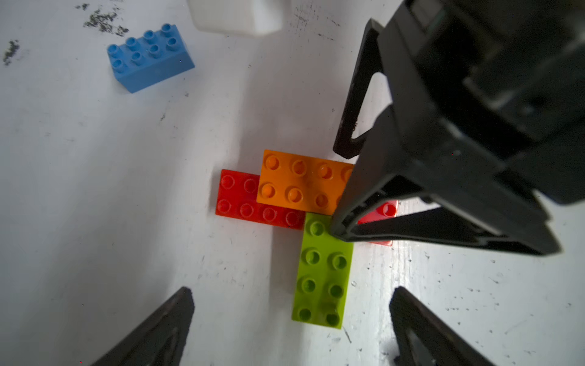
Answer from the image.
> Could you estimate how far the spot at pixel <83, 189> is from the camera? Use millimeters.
170 mm
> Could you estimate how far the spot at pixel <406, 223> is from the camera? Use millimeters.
95 mm
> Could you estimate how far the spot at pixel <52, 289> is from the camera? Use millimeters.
152 mm
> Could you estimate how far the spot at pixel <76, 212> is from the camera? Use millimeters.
166 mm
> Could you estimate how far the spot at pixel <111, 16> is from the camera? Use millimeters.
215 mm
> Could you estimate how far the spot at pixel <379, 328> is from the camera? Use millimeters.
147 mm
